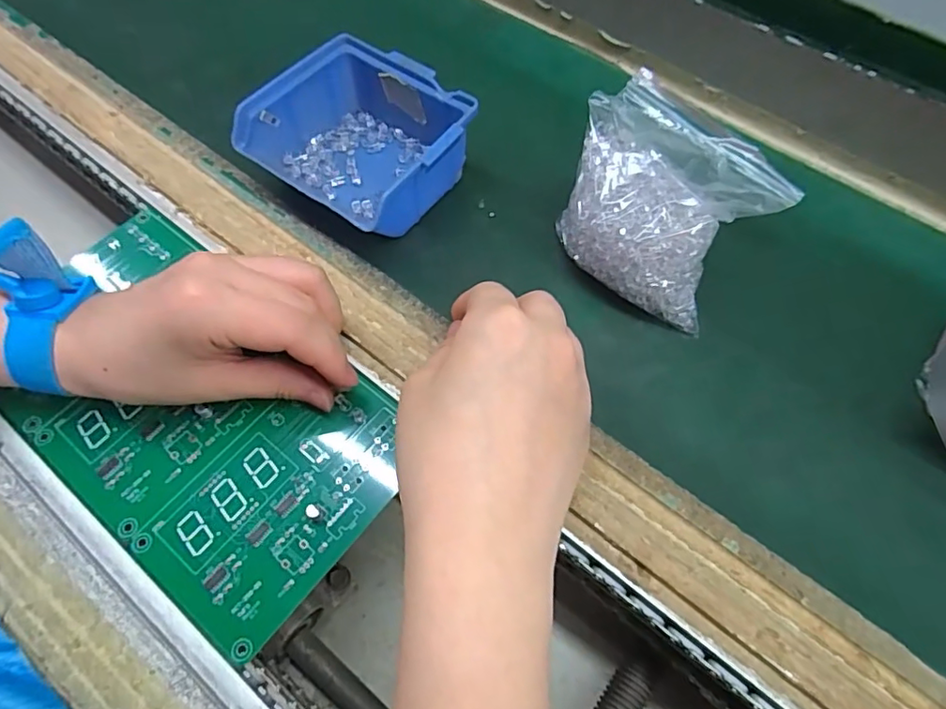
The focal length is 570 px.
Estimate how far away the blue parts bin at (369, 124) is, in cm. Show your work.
Opposite edges: (277, 76), (453, 188)
Actual span ≈ 11.6 cm
Span in the image = √((453 − 277)² + (188 − 76)²) = 209 px
Distance from the camera = focal length × actual span / span in the image = 570 × 11.6 / 209 = 31.6 cm
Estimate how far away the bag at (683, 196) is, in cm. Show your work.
Opposite edges: (595, 91), (767, 215)
Actual span ≈ 11.0 cm
Span in the image = √((767 − 595)² + (215 − 91)²) = 212 px
Distance from the camera = focal length × actual span / span in the image = 570 × 11.0 / 212 = 29.6 cm
